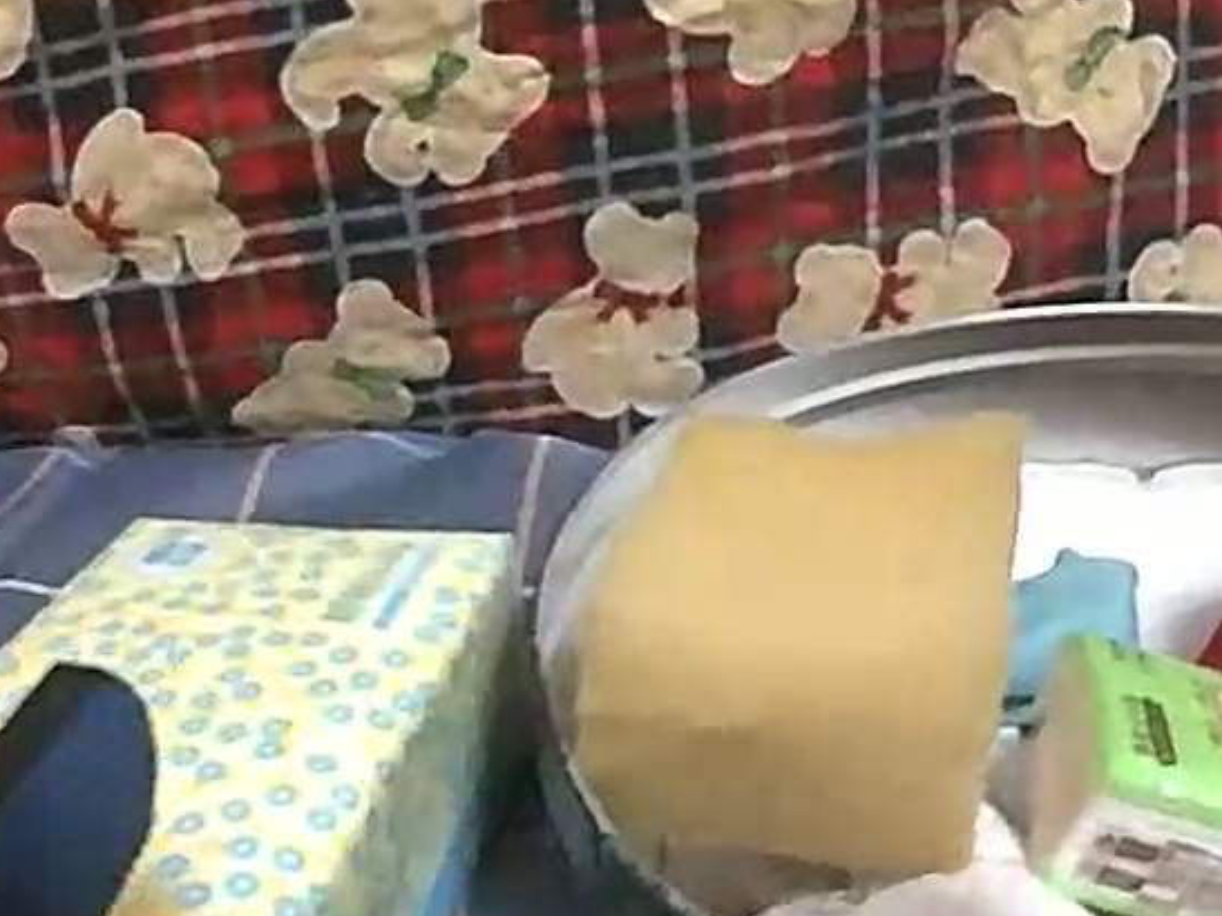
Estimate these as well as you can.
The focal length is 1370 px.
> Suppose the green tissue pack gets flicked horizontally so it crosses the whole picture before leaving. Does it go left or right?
left
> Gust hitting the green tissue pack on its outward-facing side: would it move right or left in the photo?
left
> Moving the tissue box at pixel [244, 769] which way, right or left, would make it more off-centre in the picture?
left
